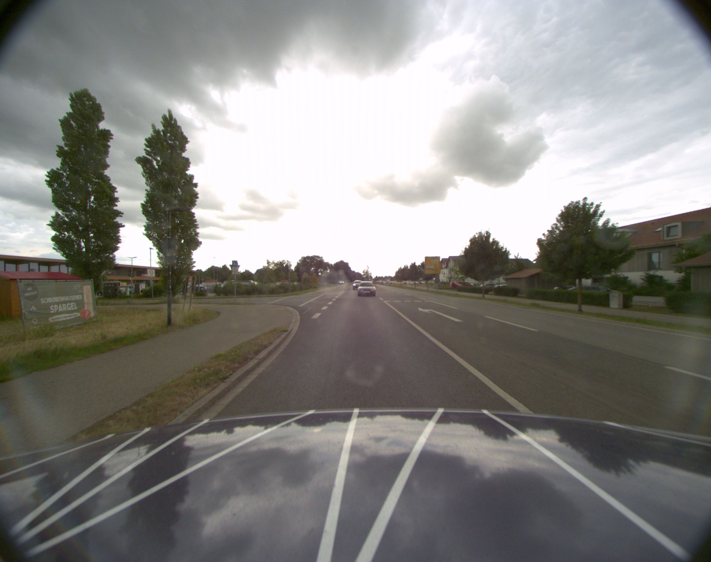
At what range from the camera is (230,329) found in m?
8.96

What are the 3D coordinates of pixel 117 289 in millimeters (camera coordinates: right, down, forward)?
(-28387, 671, 29599)

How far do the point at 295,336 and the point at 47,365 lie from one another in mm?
5108

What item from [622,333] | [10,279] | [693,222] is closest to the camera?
[622,333]

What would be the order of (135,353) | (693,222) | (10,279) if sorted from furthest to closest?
(693,222) > (10,279) > (135,353)

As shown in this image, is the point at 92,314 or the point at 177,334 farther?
the point at 92,314

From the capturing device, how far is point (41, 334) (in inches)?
317

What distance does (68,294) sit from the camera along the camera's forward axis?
32.1 feet

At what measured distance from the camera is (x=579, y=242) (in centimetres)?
1363

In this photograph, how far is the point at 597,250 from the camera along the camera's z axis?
1342cm

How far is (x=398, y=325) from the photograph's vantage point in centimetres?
884

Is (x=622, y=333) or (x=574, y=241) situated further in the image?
(x=574, y=241)

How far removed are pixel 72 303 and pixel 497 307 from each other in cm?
1982

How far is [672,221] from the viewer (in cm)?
2810

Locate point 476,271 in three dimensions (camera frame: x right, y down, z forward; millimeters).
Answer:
(12870, -1333, 26972)

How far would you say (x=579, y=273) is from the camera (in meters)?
14.9

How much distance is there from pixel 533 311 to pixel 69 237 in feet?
108

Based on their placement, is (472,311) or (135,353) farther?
(472,311)

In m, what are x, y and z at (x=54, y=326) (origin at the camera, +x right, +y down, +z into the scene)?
(-10.45, 1.48, 8.64)

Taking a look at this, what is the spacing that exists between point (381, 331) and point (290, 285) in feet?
95.3

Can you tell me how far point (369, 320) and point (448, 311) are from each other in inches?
183

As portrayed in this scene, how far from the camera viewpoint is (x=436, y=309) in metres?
13.1

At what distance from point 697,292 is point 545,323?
535 inches
